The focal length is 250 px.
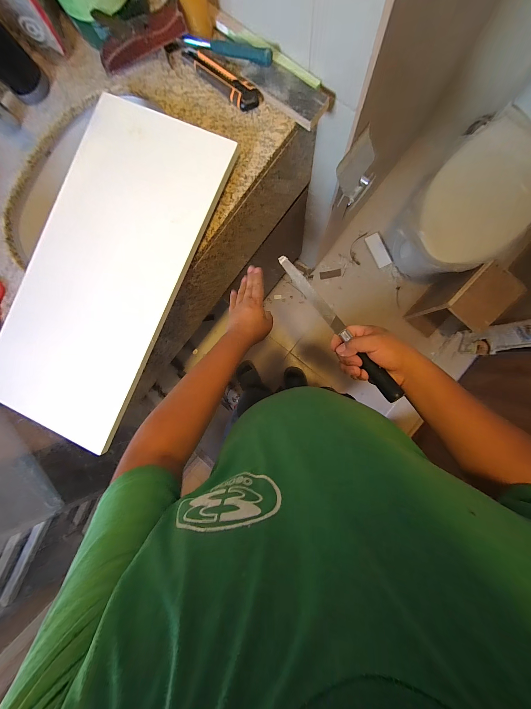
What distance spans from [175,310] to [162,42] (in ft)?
1.73

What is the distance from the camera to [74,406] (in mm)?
694

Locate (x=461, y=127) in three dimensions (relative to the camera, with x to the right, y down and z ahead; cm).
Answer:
(86.7, -100.1, 108.3)

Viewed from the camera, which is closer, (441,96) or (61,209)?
(61,209)

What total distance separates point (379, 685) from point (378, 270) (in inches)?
58.12

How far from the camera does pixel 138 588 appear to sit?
16.7 centimetres

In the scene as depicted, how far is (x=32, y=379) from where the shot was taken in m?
0.60

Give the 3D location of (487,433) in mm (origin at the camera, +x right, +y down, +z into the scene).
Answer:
(272, 97, 300)

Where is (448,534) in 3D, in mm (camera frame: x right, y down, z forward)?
(119, 117, 160)

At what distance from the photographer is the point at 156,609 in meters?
0.15

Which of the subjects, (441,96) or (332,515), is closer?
(332,515)

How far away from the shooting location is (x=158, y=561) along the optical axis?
0.18m

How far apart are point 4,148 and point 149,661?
36.33 inches

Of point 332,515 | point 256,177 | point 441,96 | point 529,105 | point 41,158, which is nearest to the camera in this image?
point 332,515

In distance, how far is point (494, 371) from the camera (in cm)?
106.5

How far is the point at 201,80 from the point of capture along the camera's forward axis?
0.51 meters

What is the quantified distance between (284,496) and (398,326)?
4.511ft

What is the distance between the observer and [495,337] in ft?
3.41

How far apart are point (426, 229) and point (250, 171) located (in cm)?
106.8

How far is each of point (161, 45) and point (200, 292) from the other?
0.49 m

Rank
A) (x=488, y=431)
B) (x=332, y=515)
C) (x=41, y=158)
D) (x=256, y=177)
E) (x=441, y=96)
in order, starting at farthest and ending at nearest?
(x=441, y=96)
(x=41, y=158)
(x=256, y=177)
(x=488, y=431)
(x=332, y=515)

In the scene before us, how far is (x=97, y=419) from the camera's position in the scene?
745mm

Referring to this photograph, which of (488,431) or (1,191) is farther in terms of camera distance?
(1,191)
